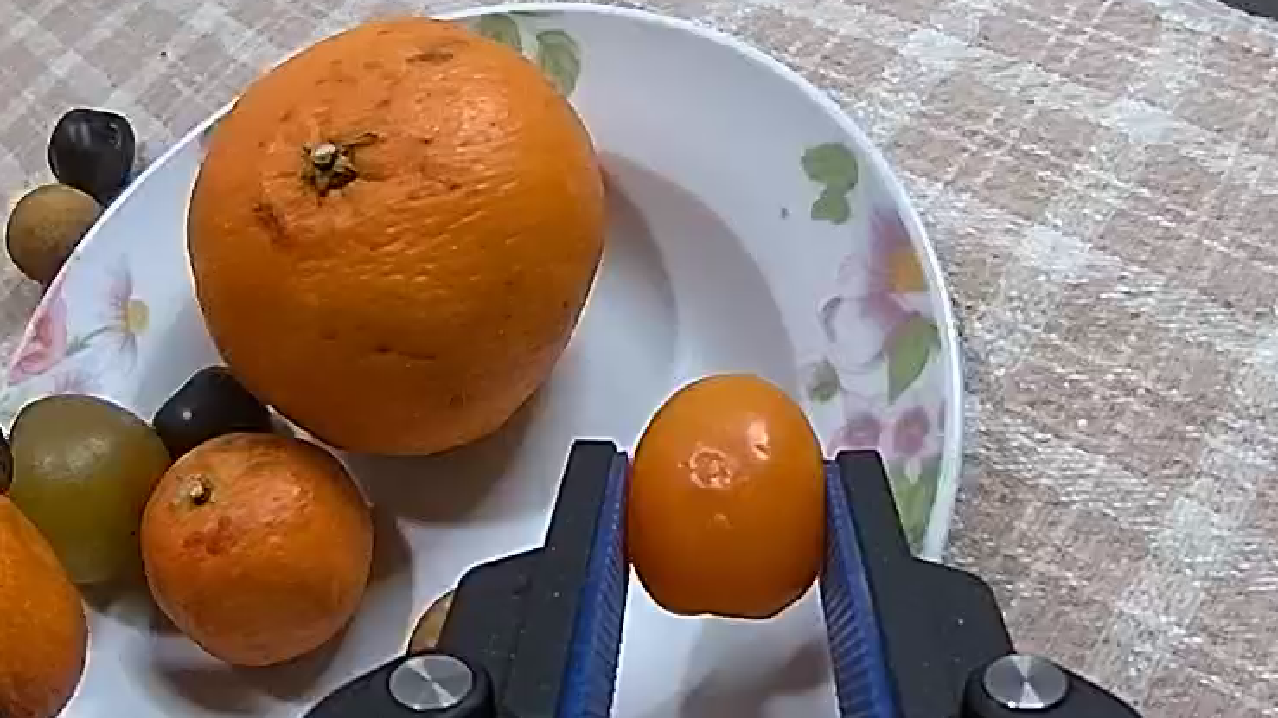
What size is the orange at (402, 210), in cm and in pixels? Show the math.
Actual size ≈ 6.7 cm
Opposite edges: (297, 421), (488, 40)
Size in pixels = √((488 − 297)² + (421 − 40)²) = 426 px
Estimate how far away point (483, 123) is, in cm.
15.4
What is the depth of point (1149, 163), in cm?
19.9
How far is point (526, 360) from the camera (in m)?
0.16
